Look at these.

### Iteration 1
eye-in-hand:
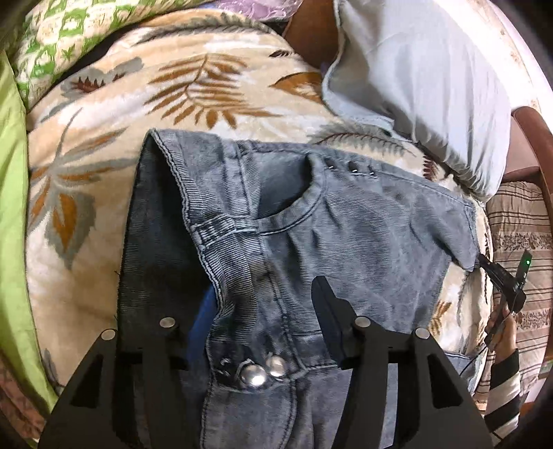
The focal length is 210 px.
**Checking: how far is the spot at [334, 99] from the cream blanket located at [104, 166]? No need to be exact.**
roughly 11in

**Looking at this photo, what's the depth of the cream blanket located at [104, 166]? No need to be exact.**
Around 5in.

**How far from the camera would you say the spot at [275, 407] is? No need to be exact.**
I'd say 4in.


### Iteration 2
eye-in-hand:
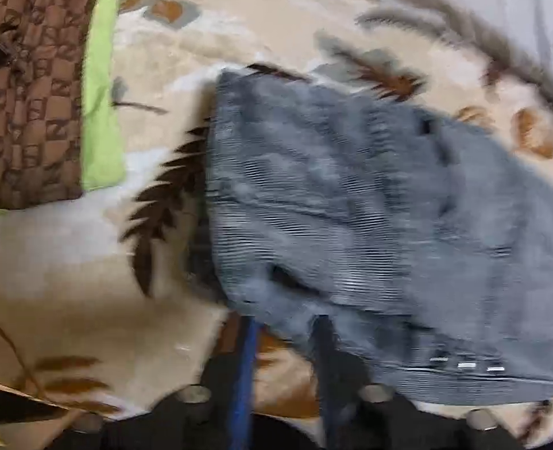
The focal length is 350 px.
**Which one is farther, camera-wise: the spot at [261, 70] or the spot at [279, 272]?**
The farther one is the spot at [261, 70].


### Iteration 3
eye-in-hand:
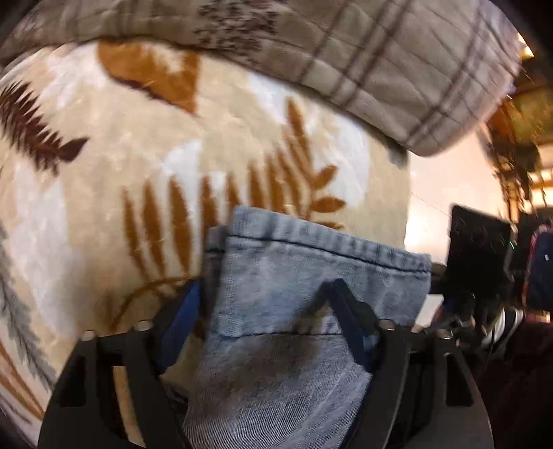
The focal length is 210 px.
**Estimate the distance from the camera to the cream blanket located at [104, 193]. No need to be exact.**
About 4in from the camera.

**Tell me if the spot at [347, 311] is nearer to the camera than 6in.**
Yes


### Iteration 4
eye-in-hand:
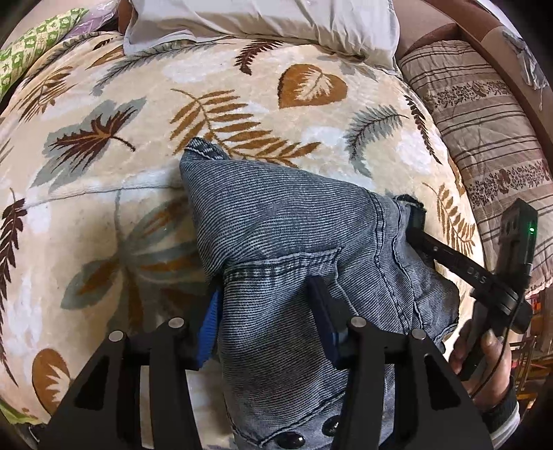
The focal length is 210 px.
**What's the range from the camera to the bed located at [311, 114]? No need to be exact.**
It's about 10in away.

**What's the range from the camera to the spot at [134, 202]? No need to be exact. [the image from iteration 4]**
The camera is 6in from the spot at [134, 202].

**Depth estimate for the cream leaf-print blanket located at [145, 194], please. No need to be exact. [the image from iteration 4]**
It's about 6in away.

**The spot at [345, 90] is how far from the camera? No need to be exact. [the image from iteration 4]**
11in or so.

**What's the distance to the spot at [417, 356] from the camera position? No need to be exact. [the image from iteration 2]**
Roughly 7in.

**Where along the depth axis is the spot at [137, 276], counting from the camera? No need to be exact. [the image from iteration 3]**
I'd say 4in.

